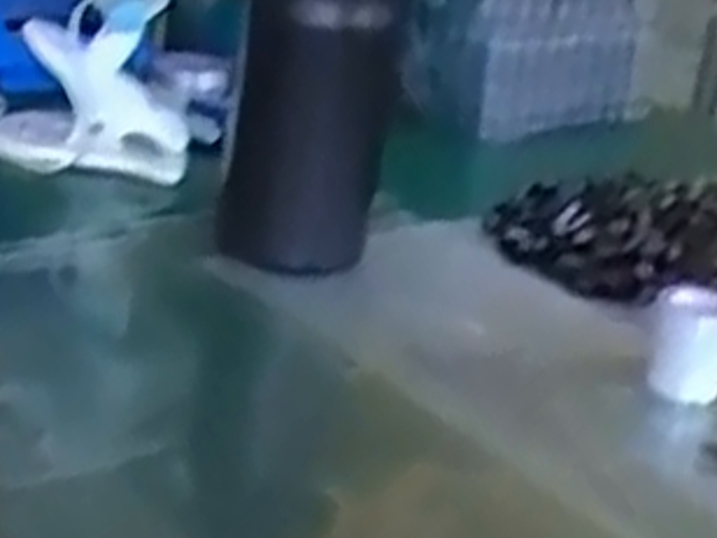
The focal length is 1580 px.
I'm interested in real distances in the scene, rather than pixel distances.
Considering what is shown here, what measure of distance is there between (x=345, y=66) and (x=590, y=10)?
0.41 m

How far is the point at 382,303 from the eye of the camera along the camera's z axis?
977mm

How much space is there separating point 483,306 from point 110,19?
0.32 metres

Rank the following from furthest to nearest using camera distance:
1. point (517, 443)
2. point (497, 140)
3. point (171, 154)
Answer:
point (497, 140), point (171, 154), point (517, 443)

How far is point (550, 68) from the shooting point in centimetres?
128.6

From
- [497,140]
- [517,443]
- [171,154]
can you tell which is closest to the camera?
[517,443]

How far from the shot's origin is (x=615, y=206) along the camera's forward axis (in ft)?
3.55

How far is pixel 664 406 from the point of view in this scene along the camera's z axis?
2.874 feet

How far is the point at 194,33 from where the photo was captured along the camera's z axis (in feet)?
4.15

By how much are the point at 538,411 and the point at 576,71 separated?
0.52 meters

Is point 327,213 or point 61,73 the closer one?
point 327,213

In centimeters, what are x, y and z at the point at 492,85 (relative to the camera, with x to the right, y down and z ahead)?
(10.5, -14.5, 126.2)

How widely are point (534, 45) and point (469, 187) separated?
0.12 m

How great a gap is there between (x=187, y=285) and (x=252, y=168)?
0.08 m

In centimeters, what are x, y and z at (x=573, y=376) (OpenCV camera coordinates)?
(11.6, 5.8, 88.4)

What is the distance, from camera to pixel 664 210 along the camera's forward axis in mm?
1098

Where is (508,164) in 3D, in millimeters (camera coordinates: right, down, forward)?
(121, -86, 1308)

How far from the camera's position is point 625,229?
1.06m

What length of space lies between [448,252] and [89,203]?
25.0 cm

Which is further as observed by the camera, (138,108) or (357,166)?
(138,108)

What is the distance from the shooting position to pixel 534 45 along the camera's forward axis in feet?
4.14

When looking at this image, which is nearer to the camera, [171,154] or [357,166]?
[357,166]

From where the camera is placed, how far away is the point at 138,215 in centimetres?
108.7
